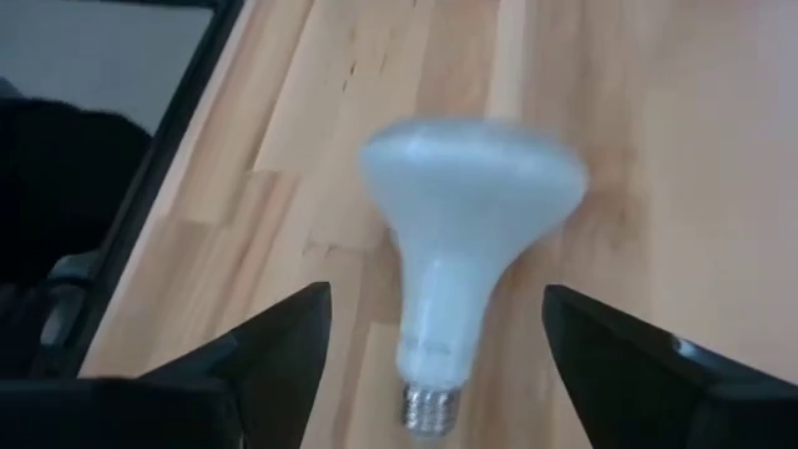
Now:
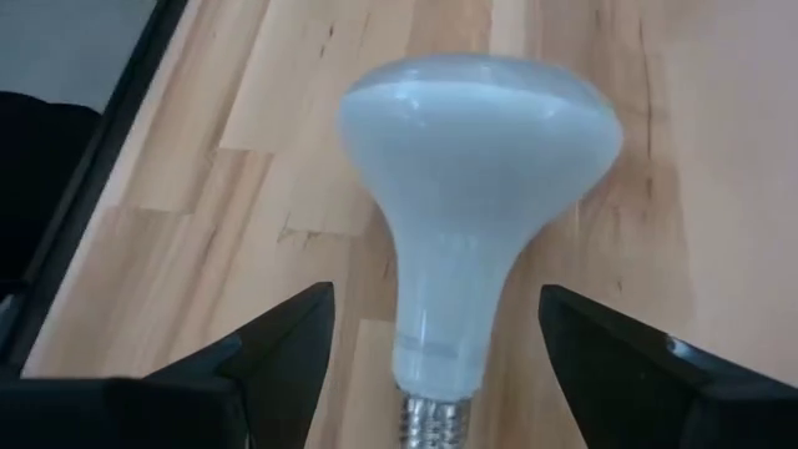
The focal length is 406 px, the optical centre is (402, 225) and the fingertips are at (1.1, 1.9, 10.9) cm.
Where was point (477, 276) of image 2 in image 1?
[467, 289]
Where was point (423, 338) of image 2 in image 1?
[421, 338]
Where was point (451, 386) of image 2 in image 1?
[445, 376]
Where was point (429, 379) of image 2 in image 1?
[426, 371]
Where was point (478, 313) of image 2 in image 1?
[467, 319]
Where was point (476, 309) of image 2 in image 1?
[466, 316]
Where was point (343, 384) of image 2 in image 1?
[354, 378]
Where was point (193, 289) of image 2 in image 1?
[229, 292]
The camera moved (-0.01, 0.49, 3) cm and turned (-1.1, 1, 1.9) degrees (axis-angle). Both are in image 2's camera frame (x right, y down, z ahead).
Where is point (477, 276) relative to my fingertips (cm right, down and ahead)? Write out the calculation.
In image 1: (467, 289)
Lens distortion: small
Without the rotation = (467, 289) rotated by (1.1, -1, -1.9) degrees = (462, 279)
Shift in x = 462 - 477 = -15 px
Pixels from centre = 462 - 402 = 60 px
Depth = (focal length × move right - pixels from centre × move ahead) / shift = (406 × (-0.01) - 60 × 3) / (-15) = (-4.06 - 180) / (-15) = -184.06 / (-15) = 12.3 cm
Right of the camera = (x - centre x) × depth / focal length = (477 - 402) × 12.3 / 406 = 2.3 cm
Down from the camera = (y - centre y) × depth / focal length = (276 - 225) × 12.3 / 406 = 1.5 cm
Offset = (right, down, depth) - fingertips = (2.3, 1.5, 12.3) - (1.1, 1.9, 10.9) = (1.2, -0.4, 1.4) cm
Between the fingers? maybe
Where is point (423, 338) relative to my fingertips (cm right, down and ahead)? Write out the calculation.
In image 1: (421, 338)
Lens distortion: small
Without the rotation = (421, 338) rotated by (1.1, -1, -1.9) degrees = (417, 329)
Shift in y = 329 - 338 = -9 px, too small to triangulate
Estimated depth ≈ 11.6 cm
Right of the camera = (x - centre x) × depth / focal length = (423 - 402) × 11.6 / 406 = 0.6 cm
Down from the camera = (y - centre y) × depth / focal length = (338 - 225) × 11.6 / 406 = 3.2 cm
Offset = (right, down, depth) - fingertips = (0.6, 3.2, 11.6) - (1.1, 1.9, 10.9) = (-0.5, 1.3, 0.7) cm
Between the fingers? maybe
